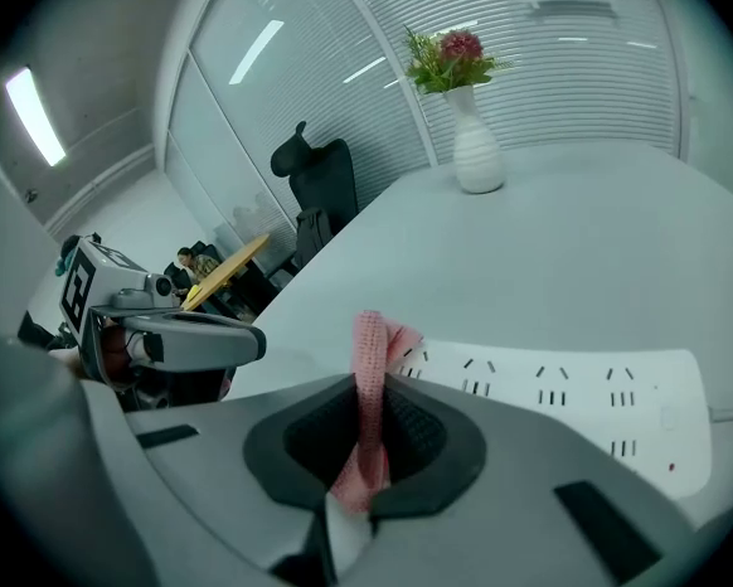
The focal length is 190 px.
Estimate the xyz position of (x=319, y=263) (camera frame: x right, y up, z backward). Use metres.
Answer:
(-0.105, 0.065, -0.411)

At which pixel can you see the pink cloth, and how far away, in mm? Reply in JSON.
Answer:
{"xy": [368, 392], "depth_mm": 88}

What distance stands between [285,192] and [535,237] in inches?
57.46

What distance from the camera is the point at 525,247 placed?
17.9 centimetres

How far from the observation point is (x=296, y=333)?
26.4cm

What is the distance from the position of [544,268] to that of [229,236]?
288.6cm

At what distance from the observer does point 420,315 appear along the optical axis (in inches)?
7.43

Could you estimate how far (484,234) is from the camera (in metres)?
0.229

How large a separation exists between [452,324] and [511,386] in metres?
0.082

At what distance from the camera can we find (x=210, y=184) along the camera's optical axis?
1507 mm

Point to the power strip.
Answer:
[567,392]

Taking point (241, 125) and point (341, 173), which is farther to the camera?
point (241, 125)

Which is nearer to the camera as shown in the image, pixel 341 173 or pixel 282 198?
pixel 341 173

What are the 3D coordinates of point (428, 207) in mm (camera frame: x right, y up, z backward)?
(135, 186, -374)

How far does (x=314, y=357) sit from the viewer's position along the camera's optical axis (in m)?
0.215

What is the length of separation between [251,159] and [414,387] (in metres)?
1.690

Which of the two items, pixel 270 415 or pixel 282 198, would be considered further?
pixel 282 198

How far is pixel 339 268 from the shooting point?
34.8 centimetres

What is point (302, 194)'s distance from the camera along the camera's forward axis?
3.241ft
